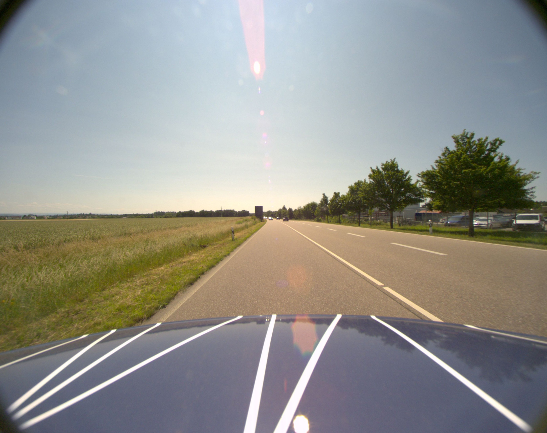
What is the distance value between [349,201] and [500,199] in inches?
756

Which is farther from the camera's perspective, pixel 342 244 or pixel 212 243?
pixel 212 243

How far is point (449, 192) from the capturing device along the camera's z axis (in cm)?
1450

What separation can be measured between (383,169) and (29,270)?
96.7 feet

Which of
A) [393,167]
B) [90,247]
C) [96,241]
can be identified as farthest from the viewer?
[393,167]

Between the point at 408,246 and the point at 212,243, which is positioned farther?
the point at 212,243

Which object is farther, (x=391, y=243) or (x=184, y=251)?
(x=391, y=243)

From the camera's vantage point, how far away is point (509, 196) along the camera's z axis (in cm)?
1379

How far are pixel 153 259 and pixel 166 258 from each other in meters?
0.51

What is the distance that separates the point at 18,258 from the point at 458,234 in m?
30.9

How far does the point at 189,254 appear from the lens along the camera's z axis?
30.1 ft

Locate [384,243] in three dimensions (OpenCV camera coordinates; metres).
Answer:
(6.21, 1.38, 10.81)

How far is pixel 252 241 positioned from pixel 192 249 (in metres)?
3.90

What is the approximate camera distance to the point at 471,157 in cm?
1435

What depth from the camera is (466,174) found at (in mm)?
13510

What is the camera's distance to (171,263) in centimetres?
778

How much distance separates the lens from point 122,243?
12.9 metres

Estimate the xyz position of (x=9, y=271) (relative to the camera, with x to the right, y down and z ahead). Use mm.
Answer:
(-9050, 1789, 6551)

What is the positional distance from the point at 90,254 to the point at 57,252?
1.81 meters

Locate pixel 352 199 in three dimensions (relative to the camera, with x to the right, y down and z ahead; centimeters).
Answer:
(1346, -323, 3315)

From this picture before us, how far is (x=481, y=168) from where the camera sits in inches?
525

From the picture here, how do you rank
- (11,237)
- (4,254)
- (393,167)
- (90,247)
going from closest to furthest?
(4,254) < (90,247) < (11,237) < (393,167)

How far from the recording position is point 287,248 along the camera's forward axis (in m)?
9.94
